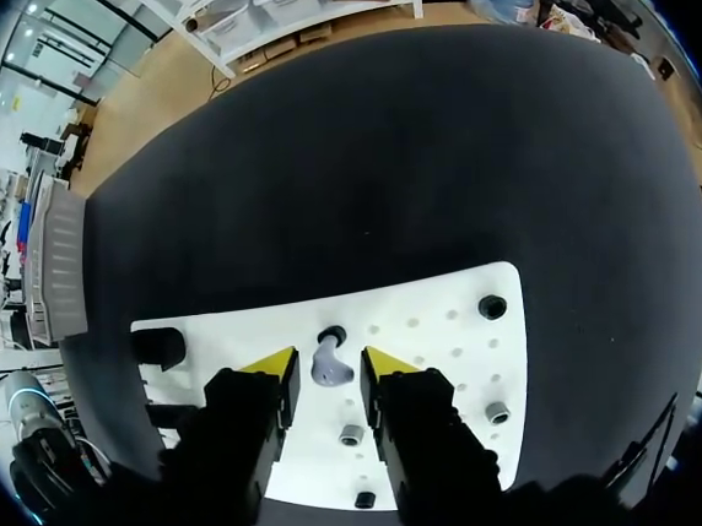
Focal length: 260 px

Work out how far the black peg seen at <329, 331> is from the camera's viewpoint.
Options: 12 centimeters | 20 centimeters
12 centimeters
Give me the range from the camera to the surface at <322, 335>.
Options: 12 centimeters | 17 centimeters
12 centimeters
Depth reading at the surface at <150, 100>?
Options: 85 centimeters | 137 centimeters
137 centimeters
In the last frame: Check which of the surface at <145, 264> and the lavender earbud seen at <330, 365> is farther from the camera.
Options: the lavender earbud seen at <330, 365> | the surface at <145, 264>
the surface at <145, 264>
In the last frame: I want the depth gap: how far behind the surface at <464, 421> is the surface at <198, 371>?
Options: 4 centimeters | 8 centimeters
4 centimeters
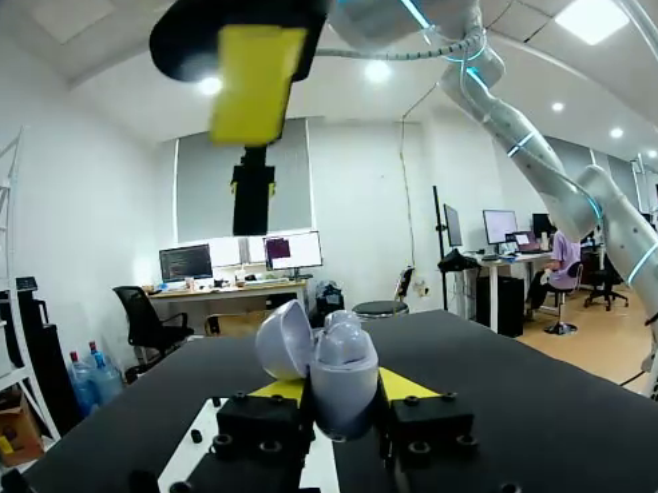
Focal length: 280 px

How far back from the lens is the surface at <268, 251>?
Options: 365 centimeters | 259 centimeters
259 centimeters
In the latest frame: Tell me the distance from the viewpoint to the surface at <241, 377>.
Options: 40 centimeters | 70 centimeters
40 centimeters
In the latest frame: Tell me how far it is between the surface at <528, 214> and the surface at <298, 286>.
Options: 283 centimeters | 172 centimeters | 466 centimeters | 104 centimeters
283 centimeters
